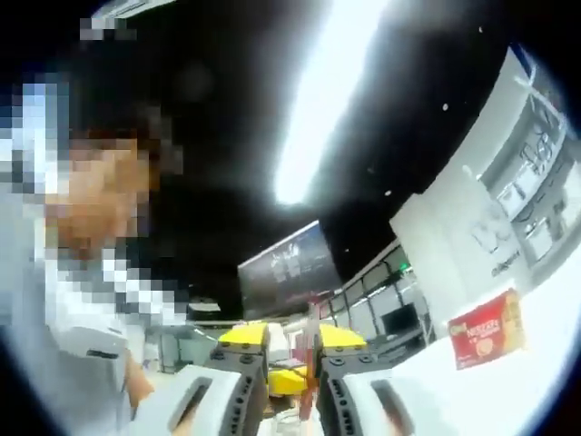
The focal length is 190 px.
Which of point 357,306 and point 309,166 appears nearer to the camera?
point 309,166

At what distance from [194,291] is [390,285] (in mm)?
4169

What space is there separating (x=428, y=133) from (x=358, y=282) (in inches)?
152.19

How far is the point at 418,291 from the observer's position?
2.23 metres

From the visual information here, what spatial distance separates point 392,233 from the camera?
3.28 meters

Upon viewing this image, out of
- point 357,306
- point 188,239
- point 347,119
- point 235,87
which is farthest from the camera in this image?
point 357,306

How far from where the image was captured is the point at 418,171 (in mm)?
2148

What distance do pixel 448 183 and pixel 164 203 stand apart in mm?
3822

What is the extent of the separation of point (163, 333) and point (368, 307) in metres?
4.97

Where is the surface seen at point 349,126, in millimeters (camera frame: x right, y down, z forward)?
(569, -1067, 1627)

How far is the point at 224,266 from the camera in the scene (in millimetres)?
3141

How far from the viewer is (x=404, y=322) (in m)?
2.58

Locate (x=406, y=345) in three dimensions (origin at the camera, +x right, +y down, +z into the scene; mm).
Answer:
(1465, 1419, 1832)

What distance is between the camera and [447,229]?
2048mm

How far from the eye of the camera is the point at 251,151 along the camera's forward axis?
68.40 inches

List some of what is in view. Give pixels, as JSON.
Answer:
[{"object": "sachet", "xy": [312, 331]}, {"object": "red Nescafe box", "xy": [486, 332]}]

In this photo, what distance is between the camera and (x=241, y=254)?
2.98 m

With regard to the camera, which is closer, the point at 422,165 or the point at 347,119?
the point at 347,119
